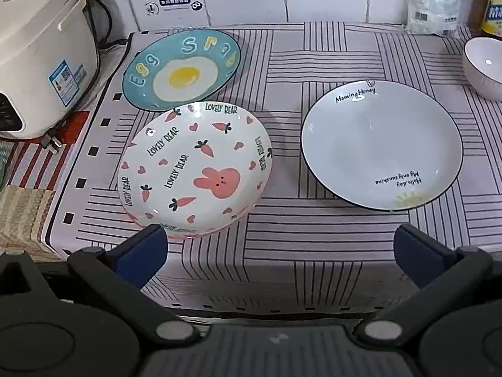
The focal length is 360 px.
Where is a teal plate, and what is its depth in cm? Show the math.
Location: (186, 66)
Endpoints: (122, 86), (240, 50)
Size in the image = √((240 - 122)² + (86 - 50)²) = 123 px
Actual size ≈ 20.1 cm
Distance = focal length × actual size / size in the image = 360 × 20.1 / 123 = 58.8 cm
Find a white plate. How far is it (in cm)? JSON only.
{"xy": [379, 143], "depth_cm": 44.0}
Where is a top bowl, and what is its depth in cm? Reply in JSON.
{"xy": [496, 68], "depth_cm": 48.4}
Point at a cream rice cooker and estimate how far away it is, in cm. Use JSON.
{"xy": [24, 59], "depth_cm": 40.8}
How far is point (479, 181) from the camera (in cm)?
39.4
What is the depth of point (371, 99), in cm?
47.3
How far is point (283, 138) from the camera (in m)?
0.469
